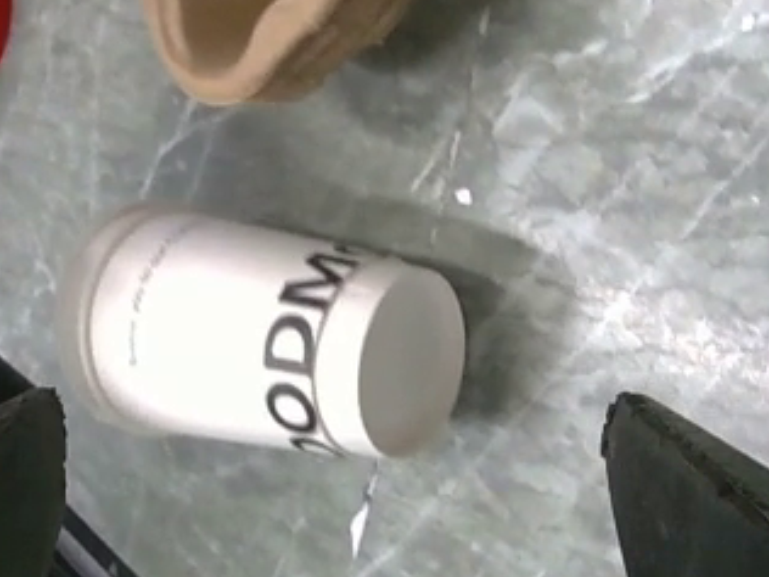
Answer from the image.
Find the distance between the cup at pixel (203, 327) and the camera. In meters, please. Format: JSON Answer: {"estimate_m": 0.296}
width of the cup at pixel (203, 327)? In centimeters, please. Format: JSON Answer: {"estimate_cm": 6.9}
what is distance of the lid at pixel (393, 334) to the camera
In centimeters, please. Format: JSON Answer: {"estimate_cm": 28.3}
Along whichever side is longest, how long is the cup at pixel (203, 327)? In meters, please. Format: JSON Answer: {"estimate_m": 0.137}
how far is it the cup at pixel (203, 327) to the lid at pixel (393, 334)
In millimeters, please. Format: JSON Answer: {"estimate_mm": 60}
